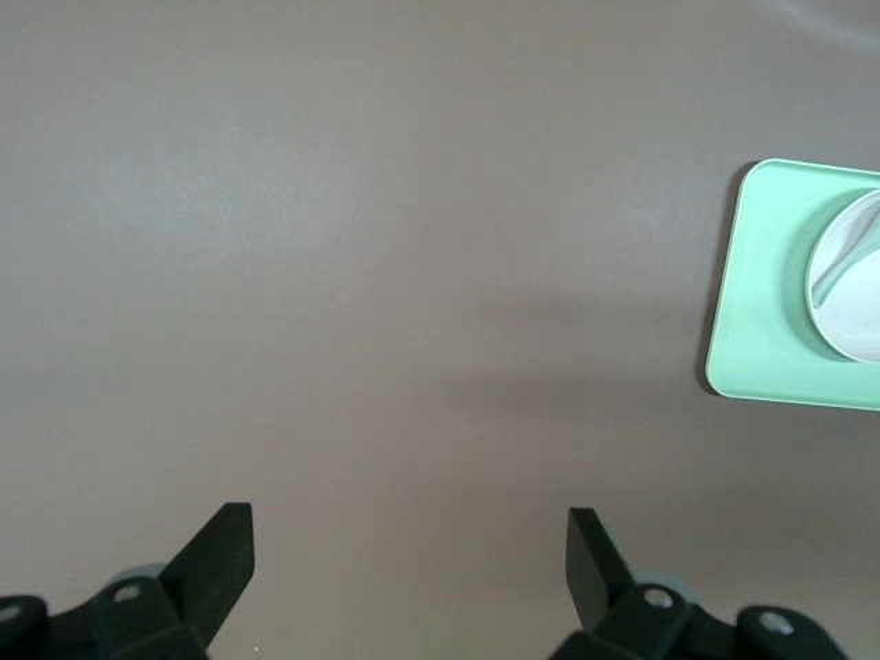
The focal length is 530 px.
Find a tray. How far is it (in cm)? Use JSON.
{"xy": [770, 316], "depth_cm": 60.3}
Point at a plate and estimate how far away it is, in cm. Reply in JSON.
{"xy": [855, 296], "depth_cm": 59.7}
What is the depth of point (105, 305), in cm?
54.9
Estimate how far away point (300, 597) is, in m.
0.615
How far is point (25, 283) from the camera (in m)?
0.540
